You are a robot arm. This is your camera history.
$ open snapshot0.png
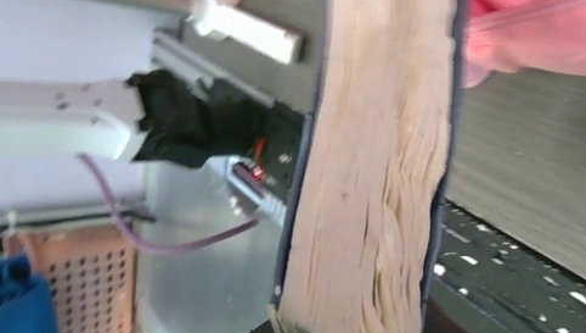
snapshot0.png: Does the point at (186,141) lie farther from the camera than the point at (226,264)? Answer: no
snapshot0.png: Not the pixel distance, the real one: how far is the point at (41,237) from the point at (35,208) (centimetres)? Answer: 5.2 cm
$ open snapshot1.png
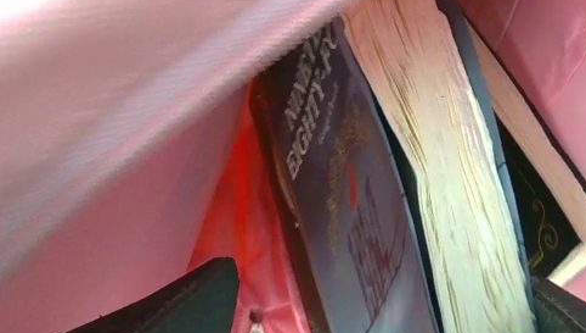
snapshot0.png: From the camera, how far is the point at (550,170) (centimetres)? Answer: 33.9 cm
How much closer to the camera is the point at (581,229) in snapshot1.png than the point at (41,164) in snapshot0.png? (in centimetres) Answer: 68.9 cm
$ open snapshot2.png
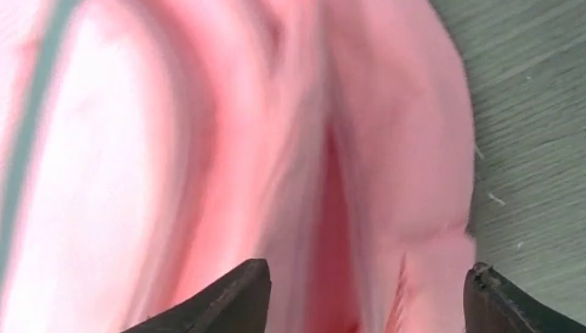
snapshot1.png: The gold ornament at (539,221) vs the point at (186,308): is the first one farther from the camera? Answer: yes
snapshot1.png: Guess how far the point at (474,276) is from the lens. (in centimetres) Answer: 10.9 cm
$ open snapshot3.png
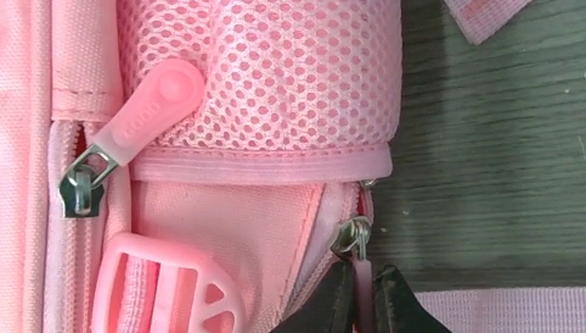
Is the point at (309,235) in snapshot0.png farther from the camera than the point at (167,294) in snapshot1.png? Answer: no
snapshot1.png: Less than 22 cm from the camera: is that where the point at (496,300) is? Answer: yes
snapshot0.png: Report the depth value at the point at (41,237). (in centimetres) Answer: 88.2 cm
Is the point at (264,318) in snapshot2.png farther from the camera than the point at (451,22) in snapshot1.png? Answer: yes
